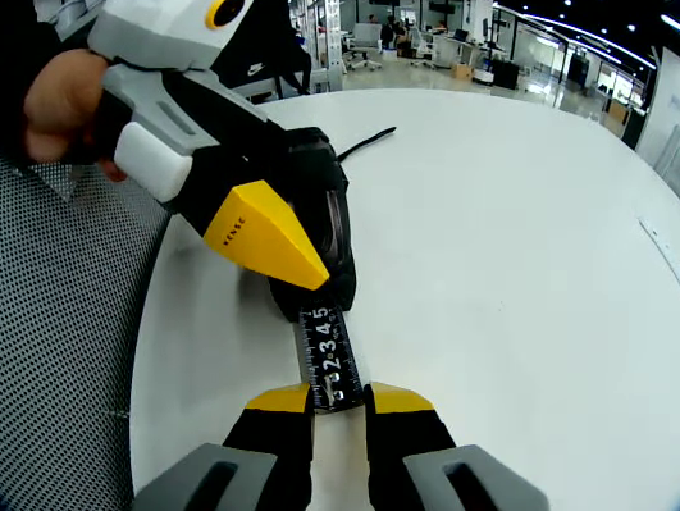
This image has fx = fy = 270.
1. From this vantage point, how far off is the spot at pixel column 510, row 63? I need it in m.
2.902 m
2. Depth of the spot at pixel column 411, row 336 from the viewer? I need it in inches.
5.6 in
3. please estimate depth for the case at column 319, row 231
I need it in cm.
11.6 cm
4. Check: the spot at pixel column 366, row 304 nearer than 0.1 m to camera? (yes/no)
No
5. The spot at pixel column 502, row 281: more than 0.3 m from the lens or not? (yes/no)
No
